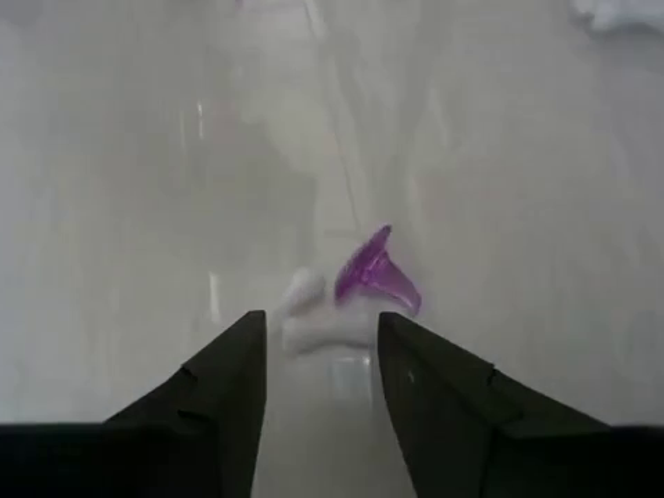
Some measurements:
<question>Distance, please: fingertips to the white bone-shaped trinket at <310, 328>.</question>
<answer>~11 millimetres</answer>
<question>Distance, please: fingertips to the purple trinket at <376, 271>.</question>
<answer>~26 millimetres</answer>
